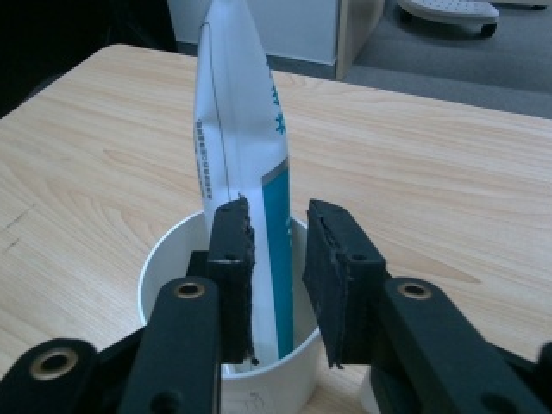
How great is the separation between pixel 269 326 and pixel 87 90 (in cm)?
39.9

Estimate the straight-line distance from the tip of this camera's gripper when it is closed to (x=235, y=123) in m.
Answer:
0.042

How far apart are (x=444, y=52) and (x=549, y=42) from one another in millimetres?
405

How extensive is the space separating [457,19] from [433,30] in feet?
0.436

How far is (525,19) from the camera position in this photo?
1.710m

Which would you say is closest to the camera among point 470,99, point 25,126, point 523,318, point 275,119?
point 275,119

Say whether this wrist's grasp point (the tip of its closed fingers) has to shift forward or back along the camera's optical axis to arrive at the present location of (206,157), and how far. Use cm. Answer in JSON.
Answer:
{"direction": "forward", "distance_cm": 2.3}

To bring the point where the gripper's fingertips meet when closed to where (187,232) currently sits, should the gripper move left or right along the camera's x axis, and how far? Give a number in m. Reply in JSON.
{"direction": "left", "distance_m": 0.040}

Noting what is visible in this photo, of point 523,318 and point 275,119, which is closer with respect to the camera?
point 275,119

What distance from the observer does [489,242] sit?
263 mm

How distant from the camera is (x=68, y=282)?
0.256m

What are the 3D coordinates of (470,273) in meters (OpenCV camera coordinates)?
(0.123, 0.042, 0.248)

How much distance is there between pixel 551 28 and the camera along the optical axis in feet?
5.397

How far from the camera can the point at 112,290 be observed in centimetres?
25.0

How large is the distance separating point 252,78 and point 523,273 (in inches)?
8.63

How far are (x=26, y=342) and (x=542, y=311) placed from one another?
1.038 ft

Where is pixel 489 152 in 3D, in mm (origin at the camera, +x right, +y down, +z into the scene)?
(173, -44, 319)

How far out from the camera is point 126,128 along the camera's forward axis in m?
0.370

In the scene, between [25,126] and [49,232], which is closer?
[49,232]

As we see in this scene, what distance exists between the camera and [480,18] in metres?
1.566

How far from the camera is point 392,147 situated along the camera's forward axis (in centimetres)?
33.0

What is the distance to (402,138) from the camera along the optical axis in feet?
1.101

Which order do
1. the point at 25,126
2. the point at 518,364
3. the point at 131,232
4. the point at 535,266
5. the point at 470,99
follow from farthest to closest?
the point at 470,99 → the point at 25,126 → the point at 131,232 → the point at 535,266 → the point at 518,364

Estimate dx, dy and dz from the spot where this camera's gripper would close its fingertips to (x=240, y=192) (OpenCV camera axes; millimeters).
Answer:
(-12, -12, 21)

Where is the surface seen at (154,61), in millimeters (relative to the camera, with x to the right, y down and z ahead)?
(-154, -184, 461)

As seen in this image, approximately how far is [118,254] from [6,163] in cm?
18.4

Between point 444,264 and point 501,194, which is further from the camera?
point 501,194
